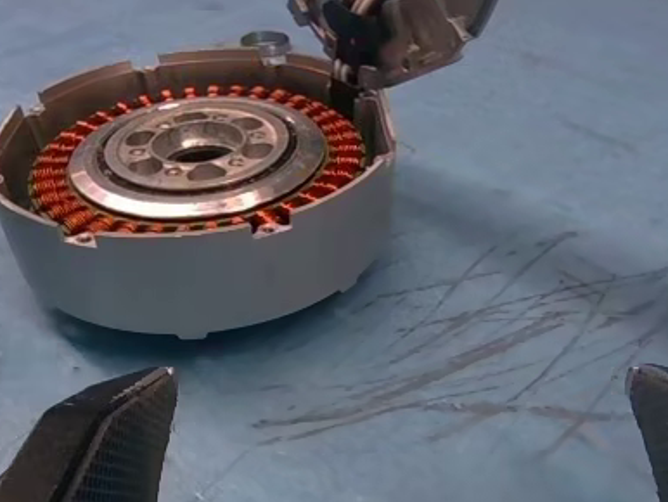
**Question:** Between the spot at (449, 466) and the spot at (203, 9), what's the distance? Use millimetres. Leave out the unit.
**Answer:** 302

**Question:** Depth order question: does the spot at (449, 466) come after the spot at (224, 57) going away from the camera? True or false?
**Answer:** False.

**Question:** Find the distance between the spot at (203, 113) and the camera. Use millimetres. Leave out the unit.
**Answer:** 174

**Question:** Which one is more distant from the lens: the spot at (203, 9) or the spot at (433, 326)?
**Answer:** spot at (203, 9)

